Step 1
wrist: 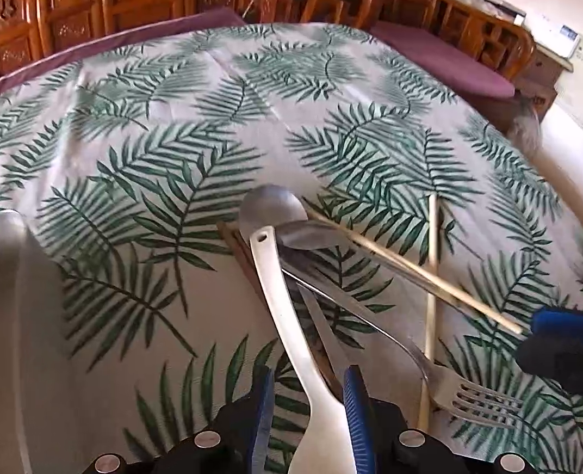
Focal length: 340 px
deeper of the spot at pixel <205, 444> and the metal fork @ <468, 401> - the metal fork @ <468, 401>
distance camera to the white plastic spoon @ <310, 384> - 13.9 cm
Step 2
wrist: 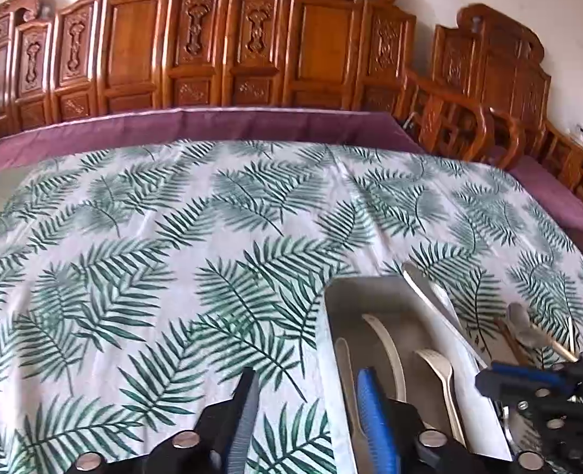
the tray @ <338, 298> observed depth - 29.2 cm
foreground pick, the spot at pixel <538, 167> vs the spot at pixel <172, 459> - the spot at pixel <172, 459>
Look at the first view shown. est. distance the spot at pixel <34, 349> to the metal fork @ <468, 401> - 22.3 cm
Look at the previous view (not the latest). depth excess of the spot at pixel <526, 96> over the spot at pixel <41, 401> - 106.3 cm
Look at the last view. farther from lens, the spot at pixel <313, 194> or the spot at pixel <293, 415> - the spot at pixel <313, 194>
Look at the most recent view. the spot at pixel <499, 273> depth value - 41.0 cm
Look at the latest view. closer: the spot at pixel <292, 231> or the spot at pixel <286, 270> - the spot at pixel <286, 270>
